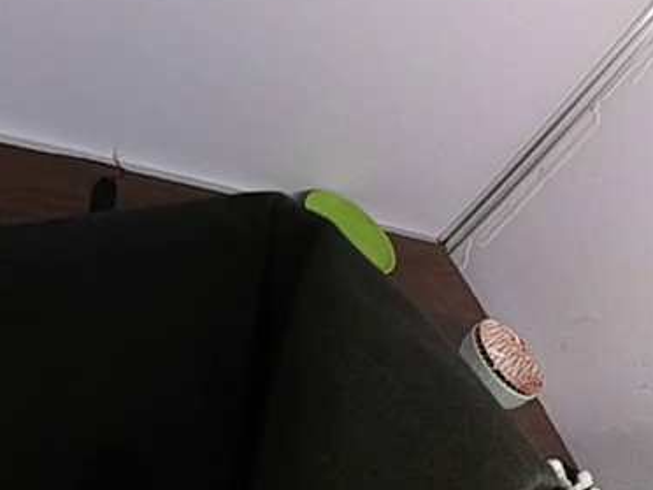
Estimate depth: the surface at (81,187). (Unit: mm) About 556 millimetres
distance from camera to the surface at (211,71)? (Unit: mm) About 612 millimetres
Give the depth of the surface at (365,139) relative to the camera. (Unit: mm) About 794 millimetres
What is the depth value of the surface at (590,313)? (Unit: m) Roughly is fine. About 0.87 metres
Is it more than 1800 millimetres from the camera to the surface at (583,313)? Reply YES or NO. NO
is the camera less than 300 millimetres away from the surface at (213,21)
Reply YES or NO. NO
